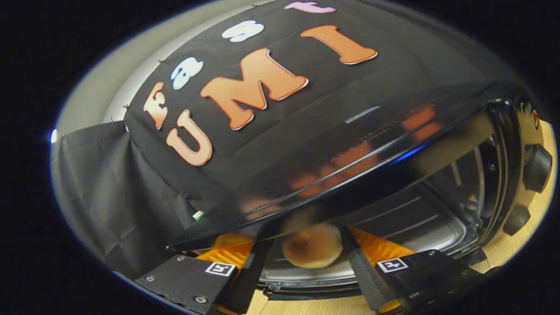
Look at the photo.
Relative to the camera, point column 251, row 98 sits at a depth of 684 millimeters.
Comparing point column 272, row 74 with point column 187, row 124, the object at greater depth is point column 187, row 124.
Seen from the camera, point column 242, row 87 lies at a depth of 670 millimeters.
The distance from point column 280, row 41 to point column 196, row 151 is 730 millimeters.
